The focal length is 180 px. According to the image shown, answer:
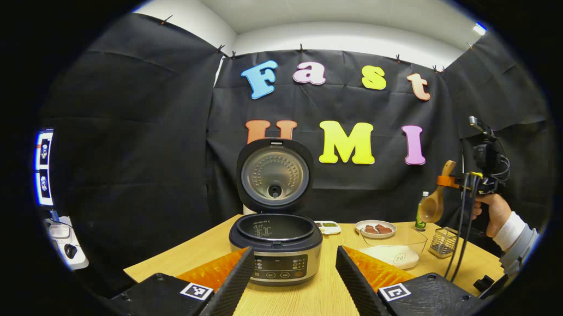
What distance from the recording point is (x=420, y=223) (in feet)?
1.778

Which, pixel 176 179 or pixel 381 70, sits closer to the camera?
pixel 176 179

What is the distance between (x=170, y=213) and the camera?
764 mm

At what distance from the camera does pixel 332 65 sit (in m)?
1.002

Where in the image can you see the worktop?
[303,314]

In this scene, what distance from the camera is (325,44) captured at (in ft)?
3.524

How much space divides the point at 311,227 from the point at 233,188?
2.347 ft

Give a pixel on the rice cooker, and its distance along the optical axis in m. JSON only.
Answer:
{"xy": [276, 246], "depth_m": 0.293}

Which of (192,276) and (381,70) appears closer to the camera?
(192,276)

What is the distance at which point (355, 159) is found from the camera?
0.921 m

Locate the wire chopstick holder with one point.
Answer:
[443,242]

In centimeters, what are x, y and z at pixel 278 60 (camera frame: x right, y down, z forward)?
(-4.6, -81.1, 108.1)

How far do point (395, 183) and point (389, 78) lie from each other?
2.650 feet

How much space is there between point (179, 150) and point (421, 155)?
1414 mm

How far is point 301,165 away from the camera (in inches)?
18.84

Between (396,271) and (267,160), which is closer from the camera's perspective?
(396,271)

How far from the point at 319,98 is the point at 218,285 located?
109.1 cm

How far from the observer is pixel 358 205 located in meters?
0.886

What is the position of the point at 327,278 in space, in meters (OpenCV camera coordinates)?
(0.103, 0.334, 0.317)

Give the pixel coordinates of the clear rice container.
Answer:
[395,249]

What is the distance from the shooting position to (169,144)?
2.622 feet

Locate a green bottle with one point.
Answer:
(419, 220)
